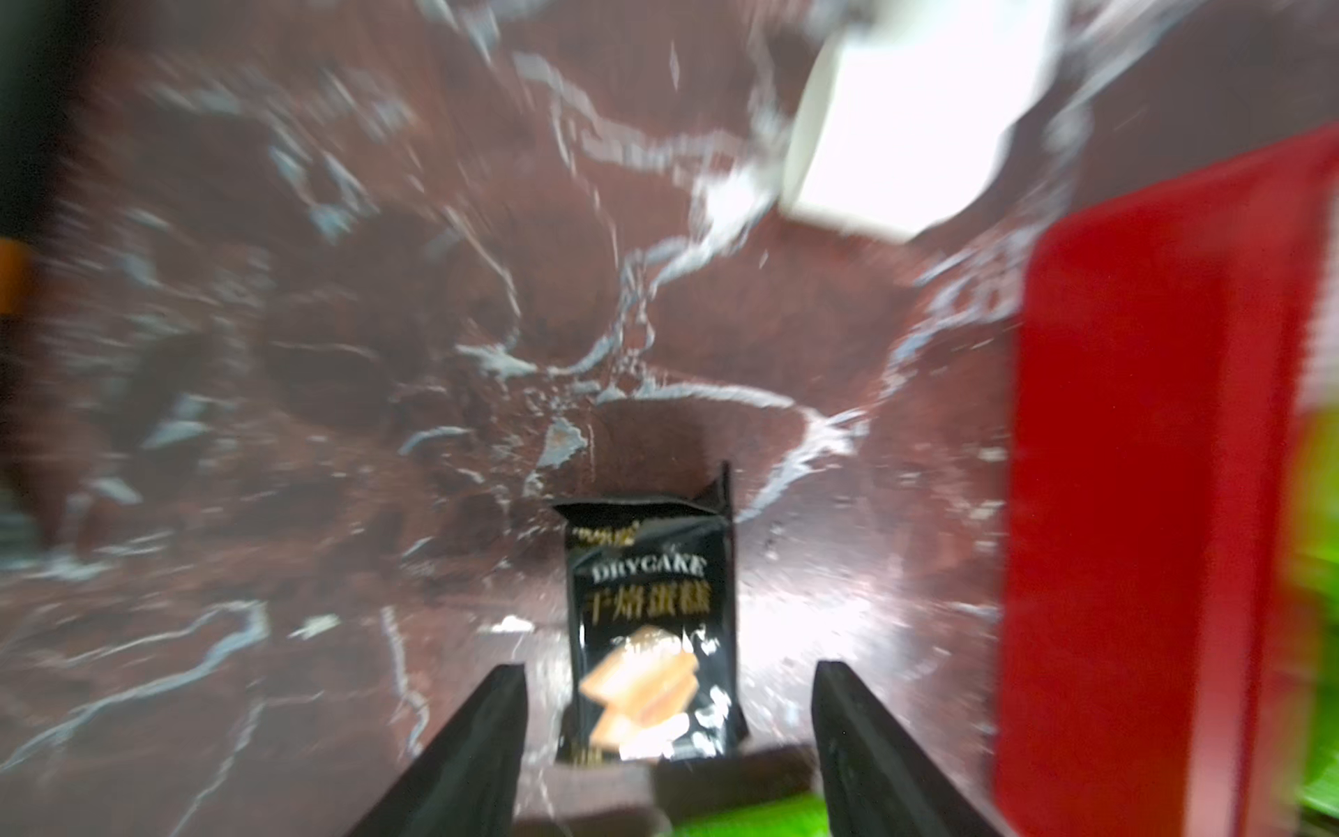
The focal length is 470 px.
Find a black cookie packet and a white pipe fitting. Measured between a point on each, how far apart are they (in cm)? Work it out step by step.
Black cookie packet: pixel (648, 547), depth ≈ 11.1 cm
White pipe fitting: pixel (923, 85), depth ≈ 9.2 cm
Difference across the image ≈ 10.6 cm
Depth difference = 11.1 - 9.2 = 1.9 cm
Distance = √(difference across the image² + depth difference²) = √(10.6² + 1.9²) = 10.8 cm
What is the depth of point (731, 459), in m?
0.13
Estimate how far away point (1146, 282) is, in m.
0.10
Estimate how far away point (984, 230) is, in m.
0.13
